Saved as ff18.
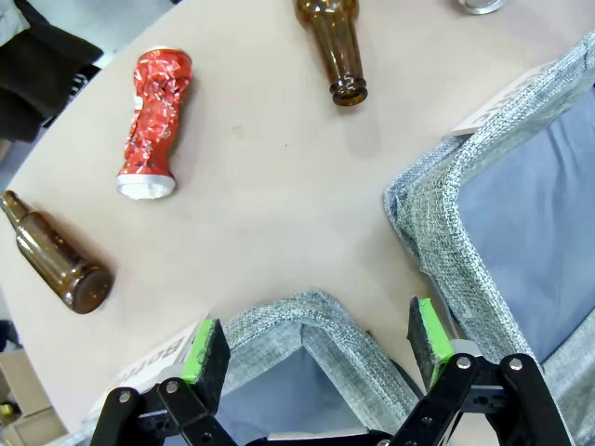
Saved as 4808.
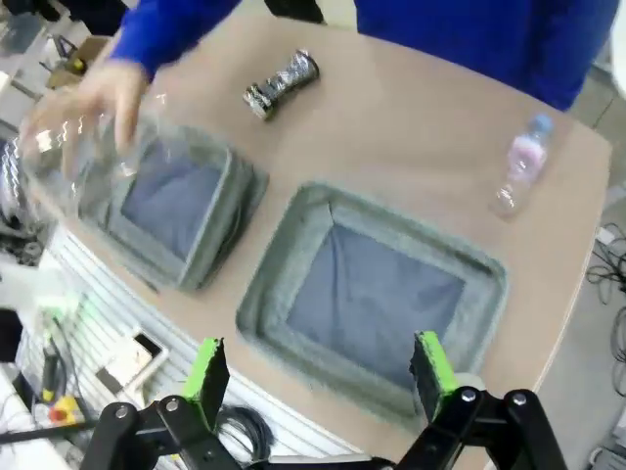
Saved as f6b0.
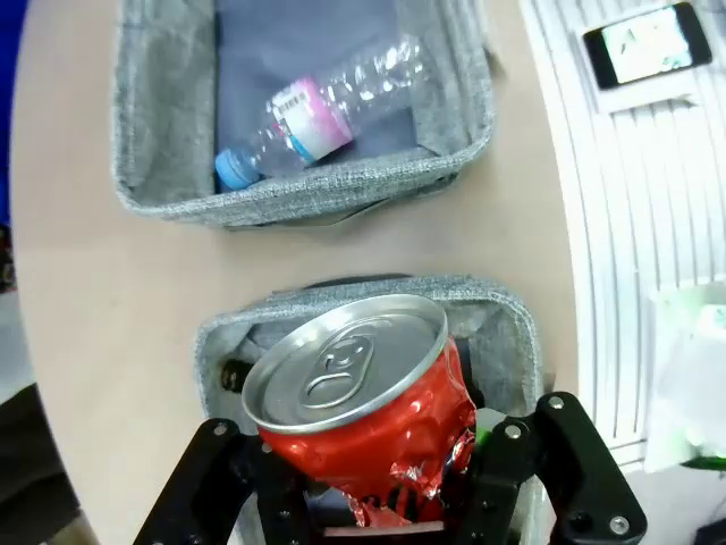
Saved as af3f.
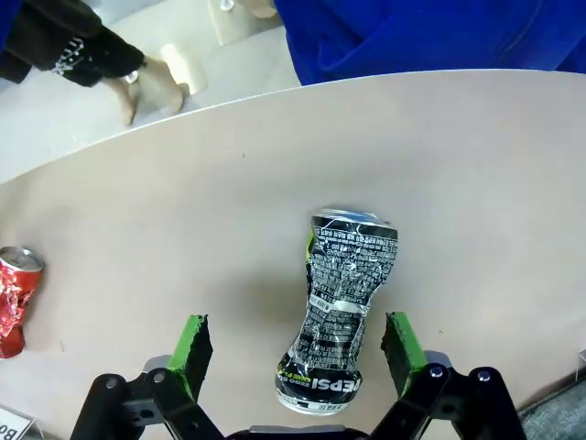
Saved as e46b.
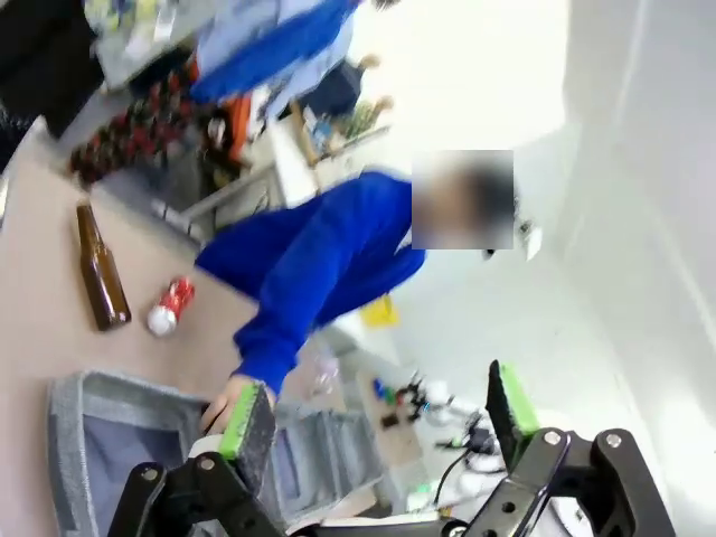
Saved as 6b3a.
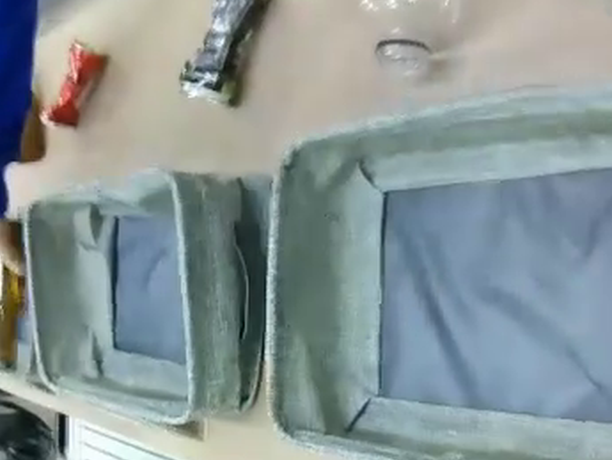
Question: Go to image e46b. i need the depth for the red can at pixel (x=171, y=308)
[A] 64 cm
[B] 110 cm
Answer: [A]

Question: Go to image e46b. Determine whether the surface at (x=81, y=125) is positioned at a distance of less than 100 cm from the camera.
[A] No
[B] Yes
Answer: [A]

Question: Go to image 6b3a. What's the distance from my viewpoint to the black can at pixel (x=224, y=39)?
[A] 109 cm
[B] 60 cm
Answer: [B]

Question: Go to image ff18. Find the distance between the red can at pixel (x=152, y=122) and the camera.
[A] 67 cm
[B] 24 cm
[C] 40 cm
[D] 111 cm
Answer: [B]

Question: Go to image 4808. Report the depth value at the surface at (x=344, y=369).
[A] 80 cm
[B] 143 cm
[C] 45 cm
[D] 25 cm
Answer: [C]

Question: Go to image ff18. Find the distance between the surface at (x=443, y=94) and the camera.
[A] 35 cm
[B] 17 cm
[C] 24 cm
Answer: [C]

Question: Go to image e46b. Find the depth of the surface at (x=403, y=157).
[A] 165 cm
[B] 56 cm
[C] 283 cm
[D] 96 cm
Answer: [C]

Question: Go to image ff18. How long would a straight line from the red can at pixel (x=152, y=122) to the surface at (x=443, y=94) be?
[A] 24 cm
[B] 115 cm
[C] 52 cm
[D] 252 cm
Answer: [A]

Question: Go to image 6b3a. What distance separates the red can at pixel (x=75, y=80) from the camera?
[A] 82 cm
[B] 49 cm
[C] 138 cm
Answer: [A]

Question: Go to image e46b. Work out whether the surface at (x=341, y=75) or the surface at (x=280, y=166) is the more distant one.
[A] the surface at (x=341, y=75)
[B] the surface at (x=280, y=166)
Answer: [A]

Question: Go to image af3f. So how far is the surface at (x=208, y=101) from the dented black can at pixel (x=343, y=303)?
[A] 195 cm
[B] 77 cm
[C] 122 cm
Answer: [C]

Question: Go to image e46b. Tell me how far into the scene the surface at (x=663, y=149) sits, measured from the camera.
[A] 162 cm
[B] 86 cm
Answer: [A]

